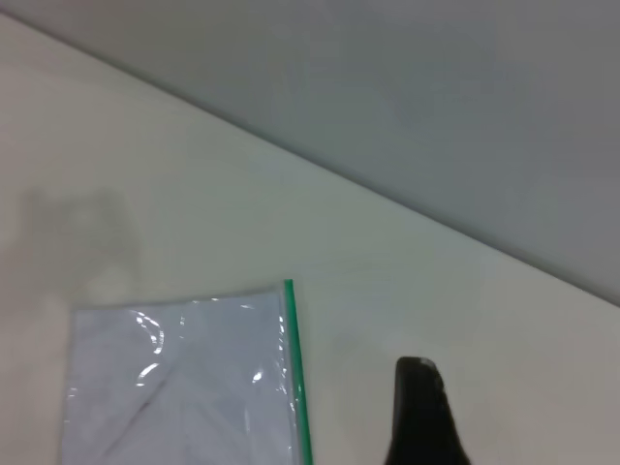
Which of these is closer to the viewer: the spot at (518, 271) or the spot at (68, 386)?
the spot at (68, 386)
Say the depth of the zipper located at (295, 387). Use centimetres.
60.0 centimetres
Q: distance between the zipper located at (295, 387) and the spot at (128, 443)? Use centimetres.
16.7 centimetres
